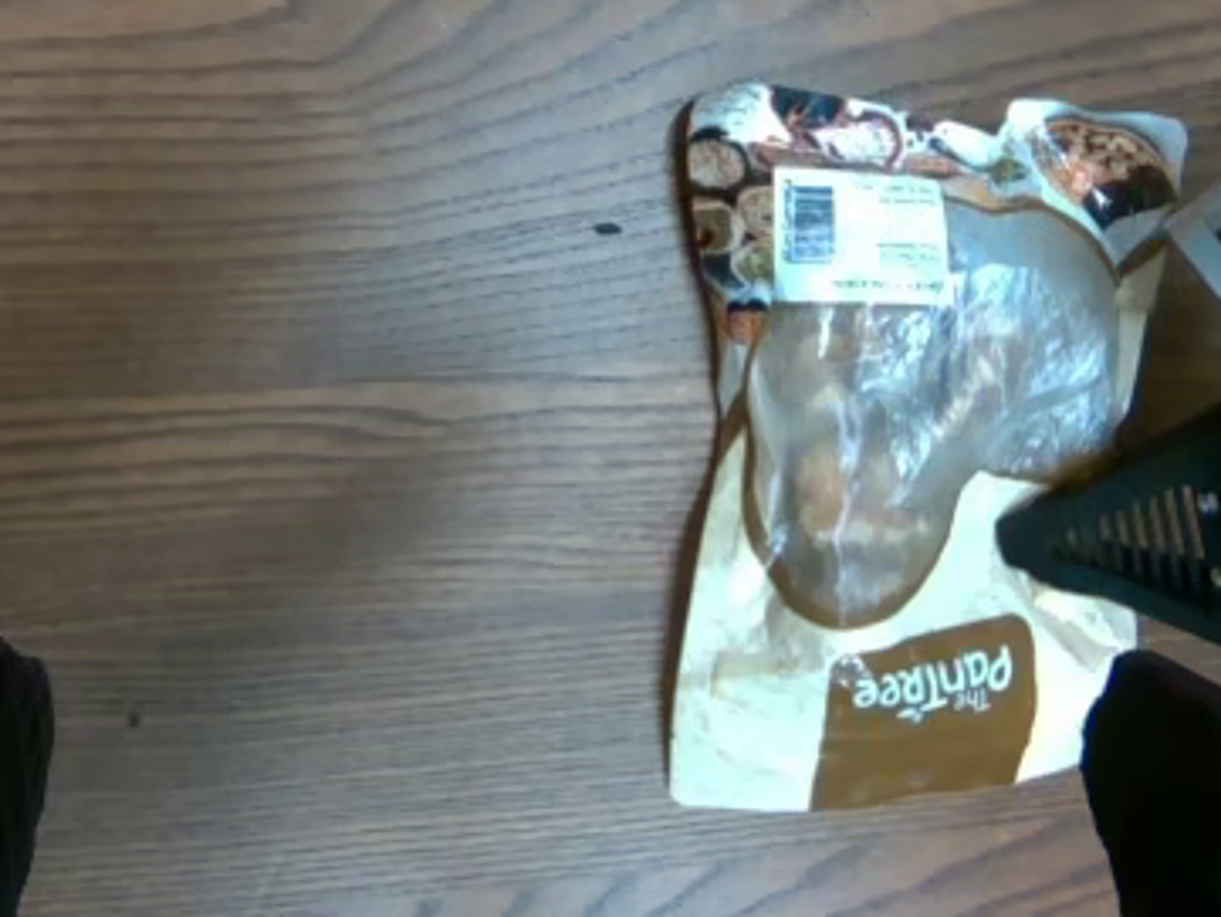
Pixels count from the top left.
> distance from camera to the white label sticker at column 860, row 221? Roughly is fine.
Its depth is about 33 centimetres.
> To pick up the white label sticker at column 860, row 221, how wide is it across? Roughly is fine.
5 centimetres wide.
